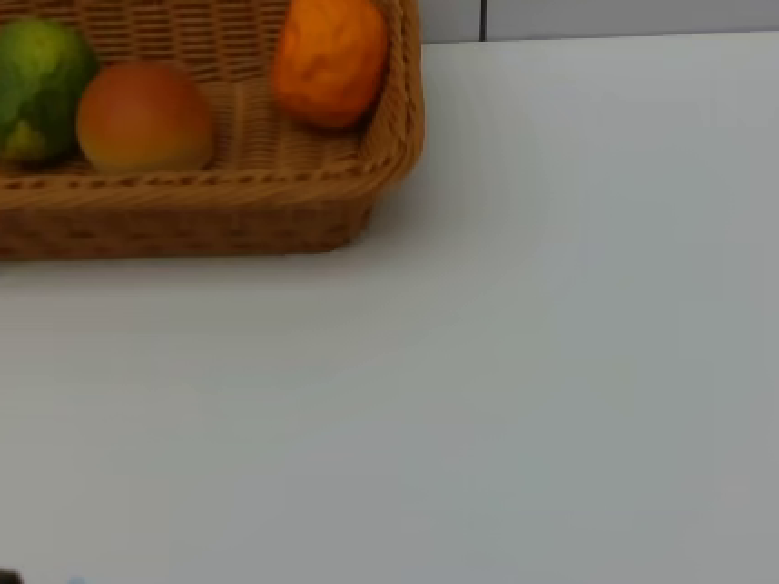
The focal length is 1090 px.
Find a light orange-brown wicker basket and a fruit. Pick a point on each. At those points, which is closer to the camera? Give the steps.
Light orange-brown wicker basket: pixel (285, 185), depth ≈ 48.2 cm
Fruit: pixel (335, 38), depth ≈ 54.5 cm
Compare the depths: 48.2 < 54.5
Answer: light orange-brown wicker basket
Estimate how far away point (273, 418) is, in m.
0.480
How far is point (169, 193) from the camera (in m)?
0.484
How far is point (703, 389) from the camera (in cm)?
47.7
